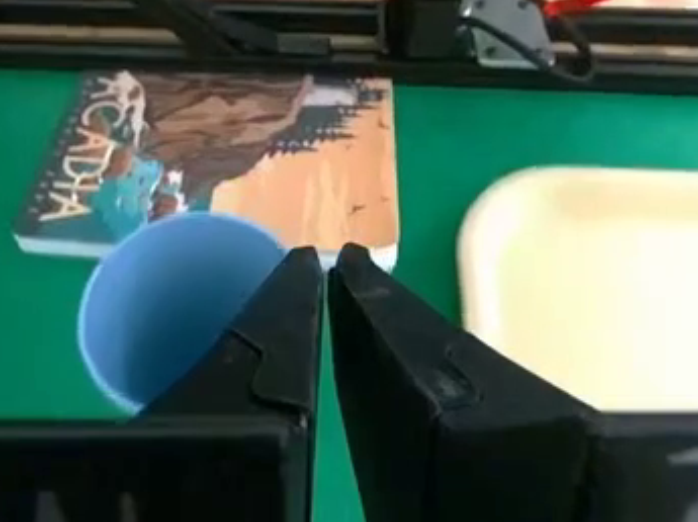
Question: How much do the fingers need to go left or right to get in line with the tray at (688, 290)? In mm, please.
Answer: Roughly 204 millimeters right for the tray at (688, 290).

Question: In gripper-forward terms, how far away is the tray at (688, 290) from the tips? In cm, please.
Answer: The tray at (688, 290): 19.8 centimeters.

